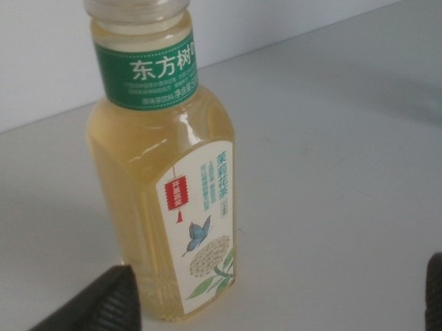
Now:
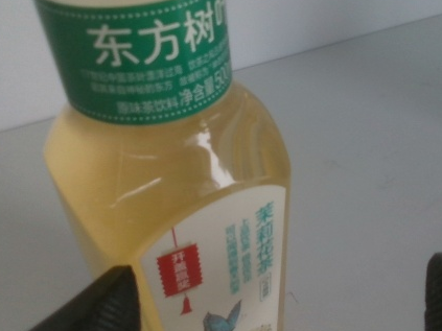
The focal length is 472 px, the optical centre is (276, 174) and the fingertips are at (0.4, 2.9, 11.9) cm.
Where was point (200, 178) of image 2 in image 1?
[183, 139]
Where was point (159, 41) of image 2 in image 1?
[165, 66]
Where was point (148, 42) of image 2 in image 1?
[160, 67]
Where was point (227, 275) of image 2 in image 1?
[202, 197]
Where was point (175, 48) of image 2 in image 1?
[172, 69]
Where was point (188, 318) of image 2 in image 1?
[180, 226]
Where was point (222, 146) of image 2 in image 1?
[193, 121]
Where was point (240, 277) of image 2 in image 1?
[209, 199]
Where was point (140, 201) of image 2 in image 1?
[155, 152]
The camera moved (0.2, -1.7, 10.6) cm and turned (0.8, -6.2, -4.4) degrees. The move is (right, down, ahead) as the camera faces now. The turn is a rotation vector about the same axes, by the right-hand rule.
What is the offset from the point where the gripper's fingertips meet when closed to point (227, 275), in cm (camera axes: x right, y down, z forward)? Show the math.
Same point in image 1: (202, 197)
Lens distortion: small
With the camera's turn undone = (202, 197) rotated by (-0.8, 6.2, 4.4) degrees = (252, 200)
Disparity in y = 200 − 275 = -75 px
Pixels from centre = 200 − 174 = 26 px
Depth = (focal length × move down − pixels from centre × move ahead) ÷ disparity = (472 × (-1.7) − 26 × 10.6) ÷ (-75) = (-802.4 − 275.6) ÷ (-75) = -1078 ÷ (-75) = 14.4 cm
Right of the camera = (x − centre x) × depth ÷ focal length = (227 − 276) × 14.4 ÷ 472 = -1.5 cm
Down from the camera = (y − centre y) × depth ÷ focal length = (275 − 174) × 14.4 ÷ 472 = 3.1 cm
Offset = (right, down, depth) − fingertips = (-1.5, 3.1, 14.4) − (0.4, 2.9, 11.9) = (-1.9, 0.2, 2.5) cm
Would closing now pinch that exact spot? no
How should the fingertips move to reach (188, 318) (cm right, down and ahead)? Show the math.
Same point in image 1: (180, 226)
Lens distortion: small
With the camera's turn undone = (180, 226) rotated by (-0.8, 6.2, 4.4) degrees = (228, 226)
Disparity in y = 226 − 318 = -92 px
Pixels from centre = 226 − 174 = 52 px
Depth = (focal length × move down − pixels from centre × move ahead) ÷ disparity = (472 × (-1.7) − 52 × 10.6) ÷ (-92) = (-802.4 − 551.2) ÷ (-92) = -1353.6 ÷ (-92) = 14.7 cm
Right of the camera = (x − centre x) × depth ÷ focal length = (188 − 276) × 14.7 ÷ 472 = -2.7 cm
Down from the camera = (y − centre y) × depth ÷ focal length = (318 − 174) × 14.7 ÷ 472 = 4.5 cm
Offset = (right, down, depth) − fingertips = (-2.7, 4.5, 14.7) − (0.4, 2.9, 11.9) = (-3.1, 1.6, 2.8) cm
Would closing now pinch that exact spot? no
